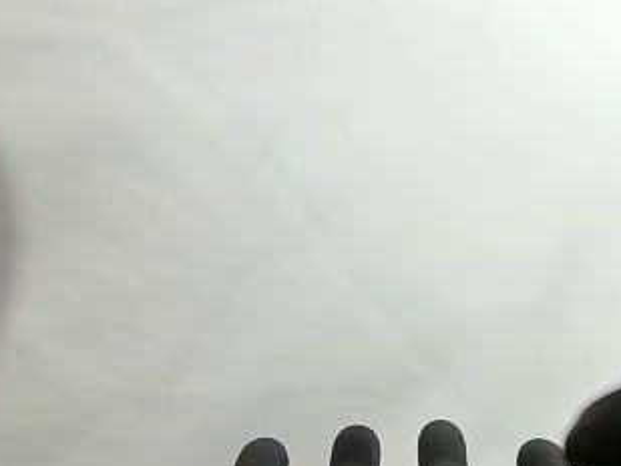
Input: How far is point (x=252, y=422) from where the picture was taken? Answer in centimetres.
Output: 20.8 centimetres or so.
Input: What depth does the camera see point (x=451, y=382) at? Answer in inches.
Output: Looks like 8.5 inches.
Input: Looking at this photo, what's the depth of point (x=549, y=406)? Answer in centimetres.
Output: It's about 21.5 centimetres away.
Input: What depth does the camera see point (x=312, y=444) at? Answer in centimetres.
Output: Its depth is about 20.5 centimetres.
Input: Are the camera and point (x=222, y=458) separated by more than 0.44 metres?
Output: no
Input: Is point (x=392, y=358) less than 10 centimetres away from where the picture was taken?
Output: no
